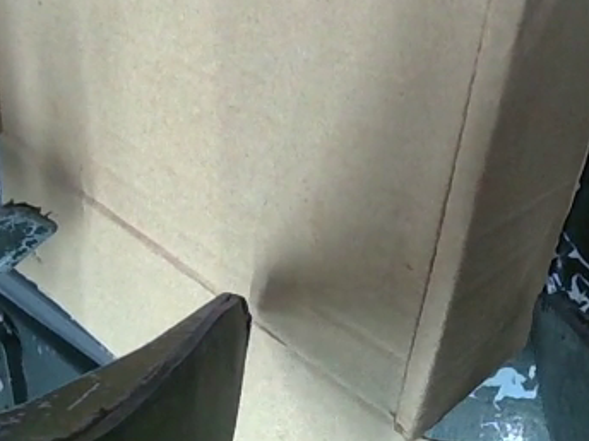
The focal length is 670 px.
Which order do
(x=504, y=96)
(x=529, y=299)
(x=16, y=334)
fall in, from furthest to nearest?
(x=16, y=334), (x=529, y=299), (x=504, y=96)

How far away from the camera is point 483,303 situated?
0.128m

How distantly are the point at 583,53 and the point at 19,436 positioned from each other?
10.4 cm

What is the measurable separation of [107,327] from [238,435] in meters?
0.062

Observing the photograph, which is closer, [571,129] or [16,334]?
[571,129]

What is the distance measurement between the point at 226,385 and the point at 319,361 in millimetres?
24

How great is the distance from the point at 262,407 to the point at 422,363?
5.7 cm

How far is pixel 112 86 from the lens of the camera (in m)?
0.179

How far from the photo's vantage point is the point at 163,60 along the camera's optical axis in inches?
6.29

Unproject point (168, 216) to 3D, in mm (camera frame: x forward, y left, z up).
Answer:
(175, 31, 1)

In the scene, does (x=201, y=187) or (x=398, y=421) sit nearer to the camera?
(x=398, y=421)

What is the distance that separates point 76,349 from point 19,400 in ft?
0.256

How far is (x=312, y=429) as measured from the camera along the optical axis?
156 mm

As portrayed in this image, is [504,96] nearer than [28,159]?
Yes

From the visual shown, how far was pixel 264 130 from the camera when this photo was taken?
141 mm

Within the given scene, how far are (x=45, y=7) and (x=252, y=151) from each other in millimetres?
87

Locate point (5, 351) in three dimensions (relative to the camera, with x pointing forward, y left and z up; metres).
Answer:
(0.423, 0.168, -0.077)

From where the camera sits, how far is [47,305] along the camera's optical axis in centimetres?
40.1

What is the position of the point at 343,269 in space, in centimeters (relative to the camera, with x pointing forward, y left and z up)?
(13.4, -1.0, -1.0)

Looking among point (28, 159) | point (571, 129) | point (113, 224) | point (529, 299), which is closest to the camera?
point (571, 129)

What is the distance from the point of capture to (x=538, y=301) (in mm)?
142

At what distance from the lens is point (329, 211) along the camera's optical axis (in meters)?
0.133

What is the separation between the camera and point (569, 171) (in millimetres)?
136
